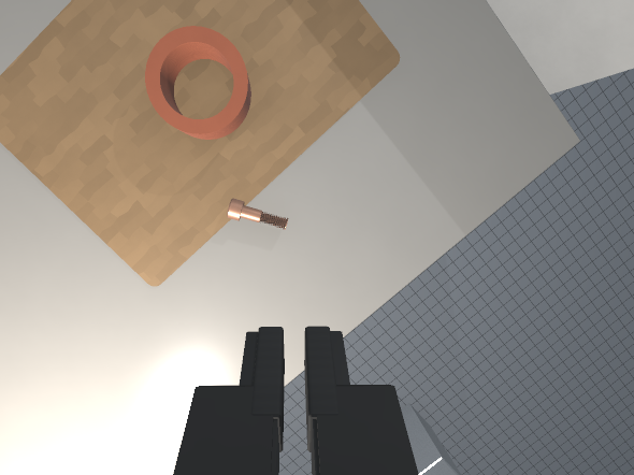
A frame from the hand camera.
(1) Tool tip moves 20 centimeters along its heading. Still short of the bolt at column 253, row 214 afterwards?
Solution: Yes
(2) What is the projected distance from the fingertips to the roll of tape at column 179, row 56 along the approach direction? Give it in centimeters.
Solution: Close to 33.9 centimeters.
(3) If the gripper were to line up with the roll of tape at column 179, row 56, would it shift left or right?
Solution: Hmm, left.
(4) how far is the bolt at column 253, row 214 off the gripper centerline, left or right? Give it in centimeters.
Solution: Roughly 4.7 centimeters left.
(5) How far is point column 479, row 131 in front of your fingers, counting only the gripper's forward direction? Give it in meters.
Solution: 0.350 meters ahead.
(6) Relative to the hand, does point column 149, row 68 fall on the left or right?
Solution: Left!
